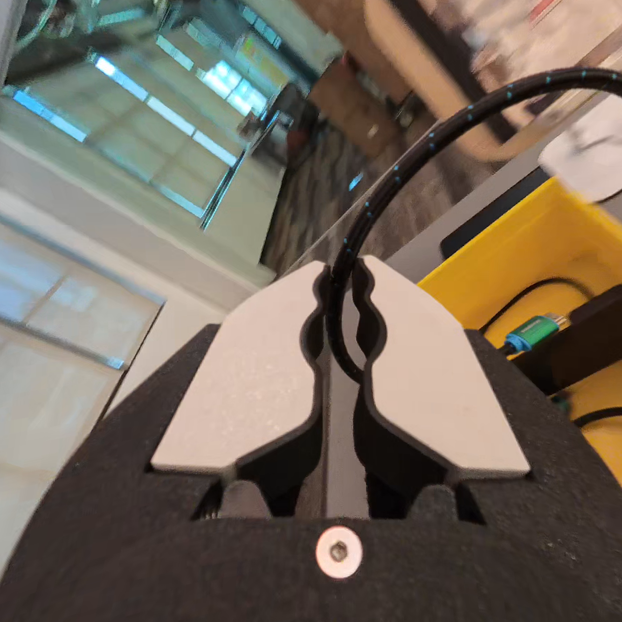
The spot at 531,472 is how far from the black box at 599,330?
30 cm.
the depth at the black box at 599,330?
29 cm.
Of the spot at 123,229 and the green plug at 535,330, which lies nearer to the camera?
The green plug at 535,330.
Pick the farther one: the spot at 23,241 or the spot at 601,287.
The spot at 23,241.
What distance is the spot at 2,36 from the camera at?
239 cm.
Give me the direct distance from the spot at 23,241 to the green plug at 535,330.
356 cm.
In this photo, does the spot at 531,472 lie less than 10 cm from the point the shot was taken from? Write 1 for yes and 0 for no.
1
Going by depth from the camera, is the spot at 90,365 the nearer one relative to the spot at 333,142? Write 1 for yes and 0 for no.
1
